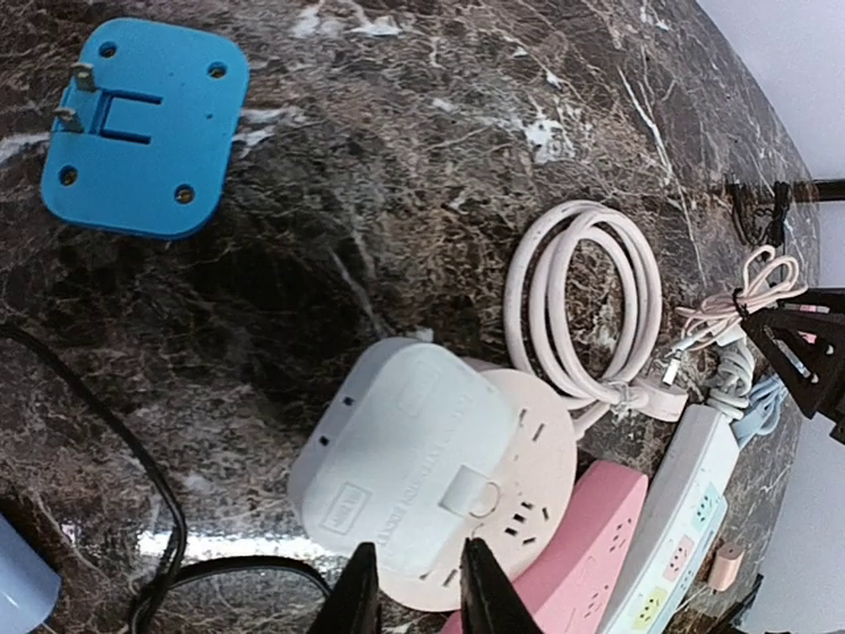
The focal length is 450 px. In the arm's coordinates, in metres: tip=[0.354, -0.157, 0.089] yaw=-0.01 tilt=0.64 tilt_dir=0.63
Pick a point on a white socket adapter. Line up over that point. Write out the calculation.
White socket adapter: pixel (398, 462)
Going straight down, the gripper lands at: (371, 514)
Gap right in the picture ~ 0.009 m
Gap up in the picture ~ 0.014 m
Picture right, in the arm's axes = (cos(yaw), sin(yaw)) = (cos(-0.01), sin(-0.01)) = (1.000, -0.010)
Picture up, in the arm's axes = (-sin(yaw), cos(yaw)) = (0.010, 1.000)
Move = gap right * picture right + gap up * picture up = 0.009 * (1.000, -0.010) + 0.014 * (0.010, 1.000) = (0.009, 0.014) m
New position = tip + move = (0.354, -0.157) + (0.009, 0.014) = (0.363, -0.143) m
Distance to move = sqrt(0.009**2 + 0.014**2) = 0.017 m
Lined up before moving (within 0.02 m)? 0.017 < 0.02, so yes
